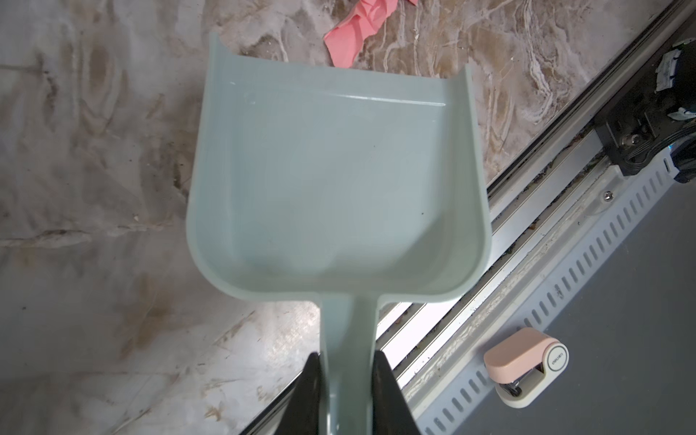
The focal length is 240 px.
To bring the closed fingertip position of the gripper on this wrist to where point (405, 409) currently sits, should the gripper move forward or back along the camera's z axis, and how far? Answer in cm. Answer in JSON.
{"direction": "back", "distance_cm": 2.8}

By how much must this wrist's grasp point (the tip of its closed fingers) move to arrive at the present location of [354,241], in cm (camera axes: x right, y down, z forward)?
(0.6, -4.5, 2.4)

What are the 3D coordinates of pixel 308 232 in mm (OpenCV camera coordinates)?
(-17, 1, 116)

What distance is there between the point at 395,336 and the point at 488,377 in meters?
0.10

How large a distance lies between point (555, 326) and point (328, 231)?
26.7 centimetres

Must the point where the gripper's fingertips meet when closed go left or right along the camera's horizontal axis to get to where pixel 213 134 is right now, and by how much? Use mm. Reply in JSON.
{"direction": "left", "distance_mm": 57}

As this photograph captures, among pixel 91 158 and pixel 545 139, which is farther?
pixel 545 139

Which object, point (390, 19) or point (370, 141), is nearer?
point (370, 141)

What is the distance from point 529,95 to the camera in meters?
0.22

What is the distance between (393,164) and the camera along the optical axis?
0.409 ft

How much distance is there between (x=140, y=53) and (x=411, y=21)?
194mm

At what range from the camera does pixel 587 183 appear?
0.24 m

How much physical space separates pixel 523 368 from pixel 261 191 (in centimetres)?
24.3

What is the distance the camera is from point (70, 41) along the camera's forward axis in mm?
149

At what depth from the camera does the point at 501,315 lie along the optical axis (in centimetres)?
22.7

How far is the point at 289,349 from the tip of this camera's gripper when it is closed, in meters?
0.11

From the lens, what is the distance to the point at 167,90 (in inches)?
6.37

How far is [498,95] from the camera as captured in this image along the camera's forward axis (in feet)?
0.70

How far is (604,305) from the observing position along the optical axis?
0.834 ft

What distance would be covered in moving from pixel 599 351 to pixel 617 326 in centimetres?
3.2

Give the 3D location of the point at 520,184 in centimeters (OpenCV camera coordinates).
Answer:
(16.4, -3.9, 22.6)

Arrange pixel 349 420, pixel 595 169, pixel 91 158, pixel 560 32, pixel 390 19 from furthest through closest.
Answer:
pixel 595 169, pixel 560 32, pixel 390 19, pixel 91 158, pixel 349 420

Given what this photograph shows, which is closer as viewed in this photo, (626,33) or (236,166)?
(236,166)

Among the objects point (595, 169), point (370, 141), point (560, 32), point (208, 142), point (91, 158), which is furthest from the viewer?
point (595, 169)

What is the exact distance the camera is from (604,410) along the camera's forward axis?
265 mm

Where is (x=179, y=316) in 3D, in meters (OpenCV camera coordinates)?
(-0.115, 0.057, 0.172)

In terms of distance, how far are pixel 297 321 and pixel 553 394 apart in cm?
27.1
